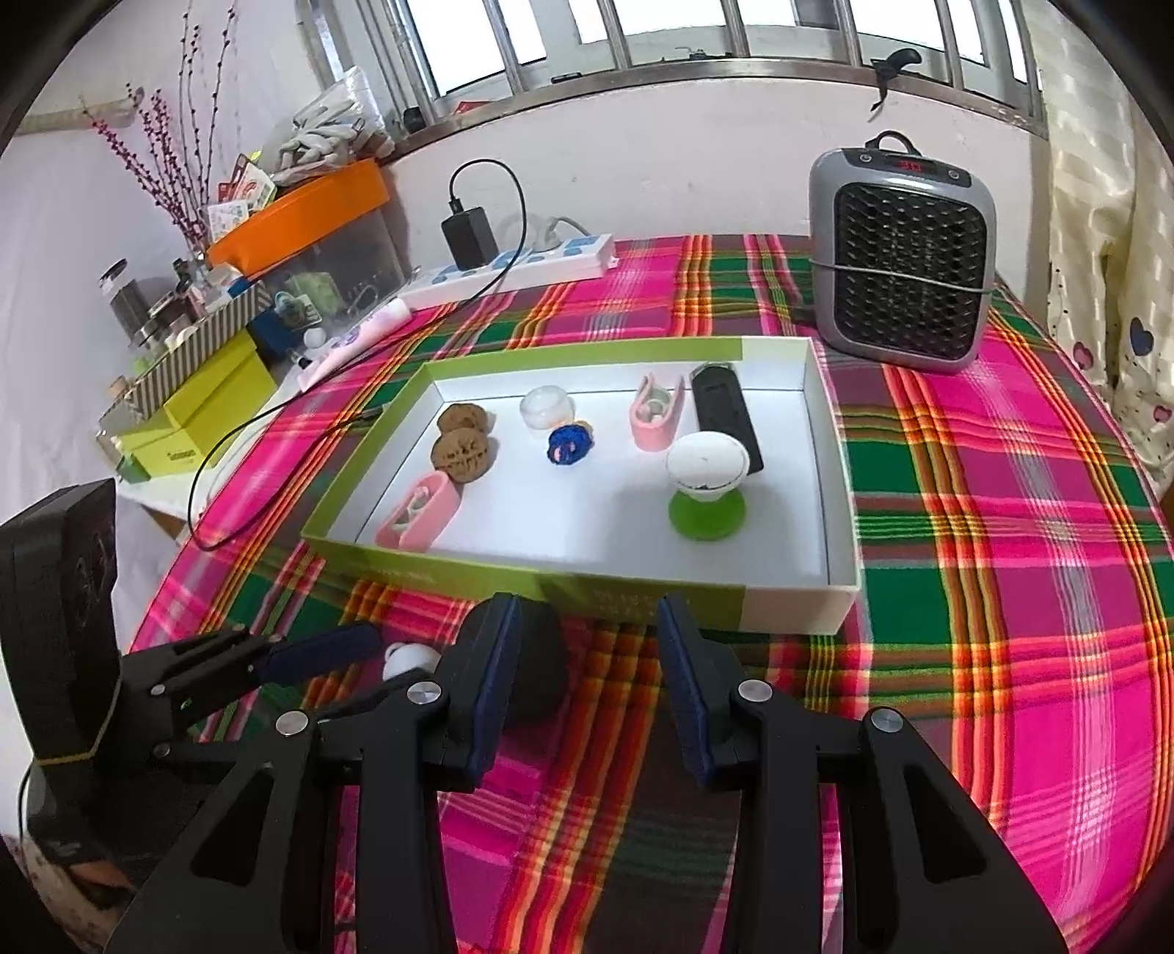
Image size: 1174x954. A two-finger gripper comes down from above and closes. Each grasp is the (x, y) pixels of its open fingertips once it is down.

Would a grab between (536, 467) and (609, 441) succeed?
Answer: Yes

